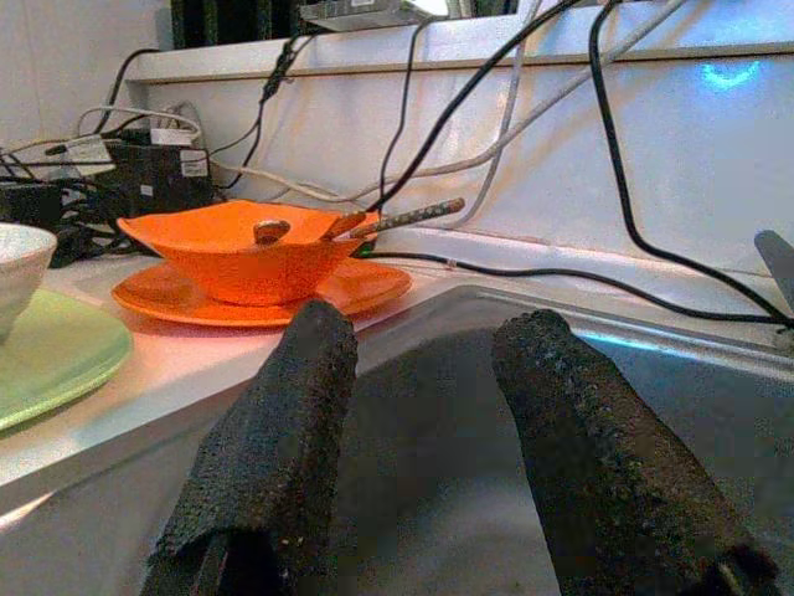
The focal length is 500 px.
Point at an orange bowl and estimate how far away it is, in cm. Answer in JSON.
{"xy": [218, 255], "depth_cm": 31.8}
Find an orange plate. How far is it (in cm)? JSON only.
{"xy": [158, 292], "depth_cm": 38.7}
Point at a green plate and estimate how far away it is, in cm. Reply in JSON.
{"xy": [65, 347], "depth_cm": 28.5}
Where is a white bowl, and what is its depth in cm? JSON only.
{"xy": [20, 261], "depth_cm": 23.2}
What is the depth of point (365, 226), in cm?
35.7
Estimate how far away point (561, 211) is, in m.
0.47
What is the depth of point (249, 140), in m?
0.68
